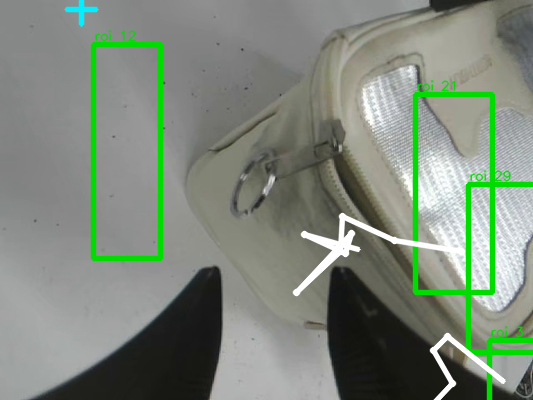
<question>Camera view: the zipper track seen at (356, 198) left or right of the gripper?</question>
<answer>Aligning the TCP with the zipper track seen at (356, 198) requires a shift to the right.</answer>
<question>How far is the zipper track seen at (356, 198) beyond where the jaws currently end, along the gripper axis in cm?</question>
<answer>In the pointing direction, the distance still to close between the jaws and the zipper track seen at (356, 198) is 3.3cm.</answer>
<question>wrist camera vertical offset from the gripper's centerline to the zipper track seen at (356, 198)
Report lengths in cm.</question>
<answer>The up/down offset of the zipper track seen at (356, 198) from the tool axis, in the end effector's frame, is 2.1cm up.</answer>
